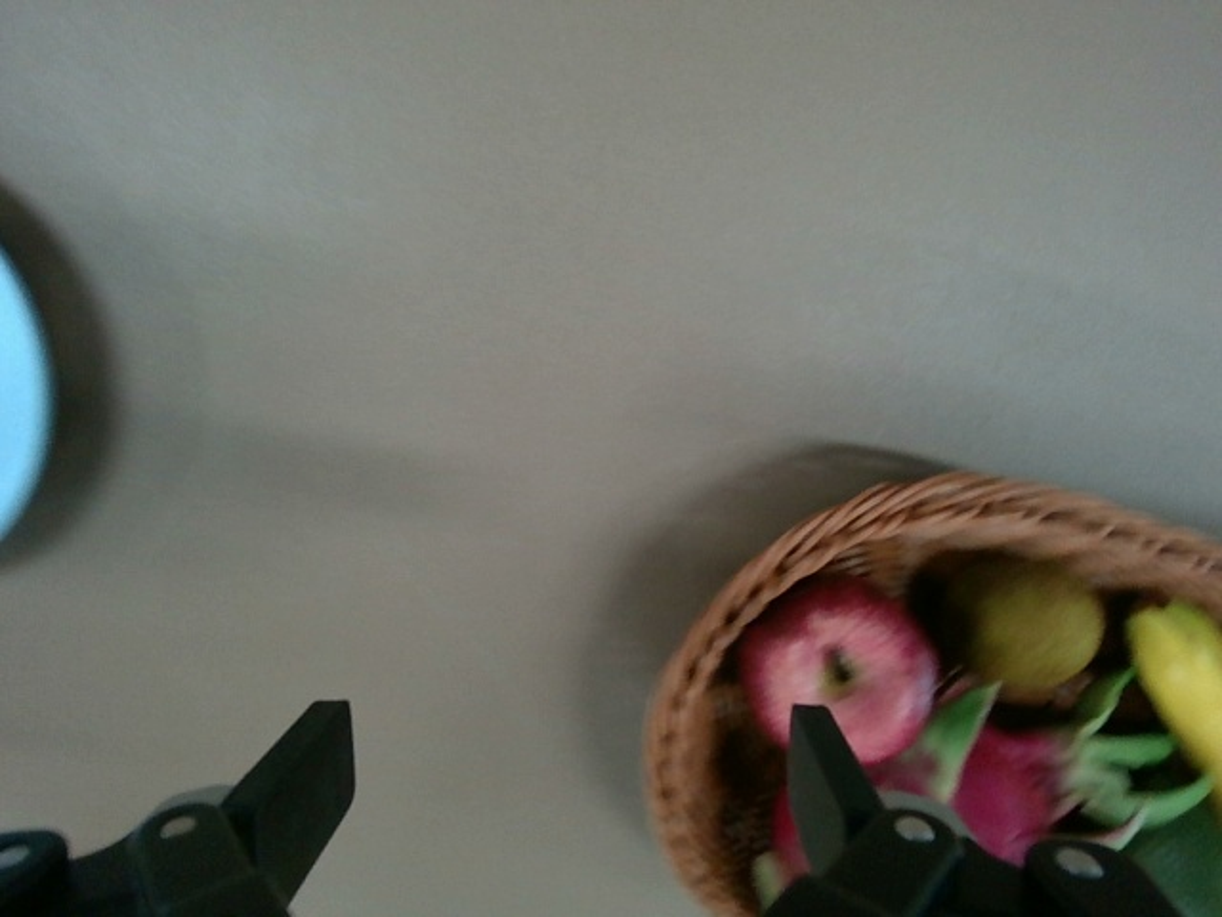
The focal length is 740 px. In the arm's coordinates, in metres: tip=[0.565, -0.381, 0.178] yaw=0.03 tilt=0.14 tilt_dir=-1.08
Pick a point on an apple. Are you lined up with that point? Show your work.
Apple: pixel (837, 648)
Spot straight below the gripper: (569, 518)
Offset right in the picture ≈ 0.096 m
Offset up in the picture ≈ -0.028 m
Picture right, in the arm's axes = (cos(yaw), sin(yaw)) = (cos(0.03), sin(0.03)) = (1.000, 0.030)
Picture up, in the arm's axes = (-sin(yaw), cos(yaw)) = (-0.030, 1.000)
Move = offset right × picture right + offset up × picture up = 0.096 × (1.000, 0.030) + (-0.028) × (-0.030, 1.000) = (0.097, -0.025) m
Target = tip + move = (0.565, -0.381) + (0.097, -0.025) = (0.662, -0.406) m
Distance to move = √(0.097² + (-0.025)²) = 0.100 m
Lined up (within 0.02 m)? 0.100 ≥ 0.02, so no
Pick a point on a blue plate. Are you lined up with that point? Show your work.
Blue plate: pixel (27, 381)
Spot straight below the gripper: (569, 518)
Offset right in the picture ≈ -0.212 m
Offset up in the picture ≈ 0.071 m
Picture right, in the arm's axes = (cos(yaw), sin(yaw)) = (cos(0.03), sin(0.03)) = (1.000, 0.030)
Picture up, in the arm's axes = (-sin(yaw), cos(yaw)) = (-0.030, 1.000)
Move = offset right × picture right + offset up × picture up = -0.212 × (1.000, 0.030) + 0.071 × (-0.030, 1.000) = (-0.214, 0.065) m
Target = tip + move = (0.565, -0.381) + (-0.214, 0.065) = (0.351, -0.316) m
Distance to move = √((-0.214)² + 0.065²) = 0.224 m
Lined up (within 0.02 m)? 0.224 ≥ 0.02, so no
